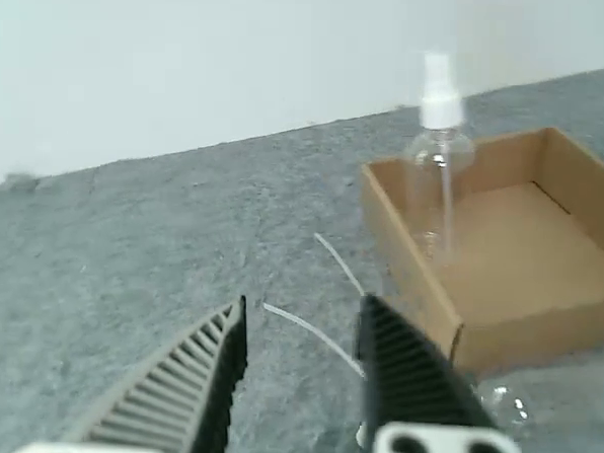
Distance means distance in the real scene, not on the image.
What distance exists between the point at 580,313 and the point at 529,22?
1.568 ft

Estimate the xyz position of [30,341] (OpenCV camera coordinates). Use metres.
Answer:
(-0.233, 0.098, 0.389)

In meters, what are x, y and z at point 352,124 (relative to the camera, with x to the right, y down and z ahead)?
(0.065, -0.133, 0.598)

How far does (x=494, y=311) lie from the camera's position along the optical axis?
34.9 cm

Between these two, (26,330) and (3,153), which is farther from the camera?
(3,153)

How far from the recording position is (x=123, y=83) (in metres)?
0.570

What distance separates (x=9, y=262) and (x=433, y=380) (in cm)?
50.1

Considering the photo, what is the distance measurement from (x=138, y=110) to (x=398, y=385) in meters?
0.586

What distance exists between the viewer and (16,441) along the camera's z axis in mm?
322

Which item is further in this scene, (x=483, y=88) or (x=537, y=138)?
(x=483, y=88)

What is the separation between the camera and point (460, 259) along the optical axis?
0.395 meters

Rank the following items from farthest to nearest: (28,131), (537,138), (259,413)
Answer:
(28,131) → (537,138) → (259,413)

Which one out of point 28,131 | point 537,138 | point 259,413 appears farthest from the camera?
point 28,131

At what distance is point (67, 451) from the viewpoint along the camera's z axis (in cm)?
7.1

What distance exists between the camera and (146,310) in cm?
40.6

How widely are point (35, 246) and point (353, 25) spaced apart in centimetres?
45.3

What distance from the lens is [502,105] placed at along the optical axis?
0.592 m

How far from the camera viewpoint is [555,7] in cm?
60.2

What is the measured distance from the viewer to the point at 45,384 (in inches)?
13.96

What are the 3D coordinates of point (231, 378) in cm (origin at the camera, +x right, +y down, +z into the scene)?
(-1.7, 3.6, 10.7)

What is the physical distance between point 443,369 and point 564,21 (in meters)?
0.679

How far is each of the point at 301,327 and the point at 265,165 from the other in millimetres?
253

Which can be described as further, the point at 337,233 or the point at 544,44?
the point at 544,44
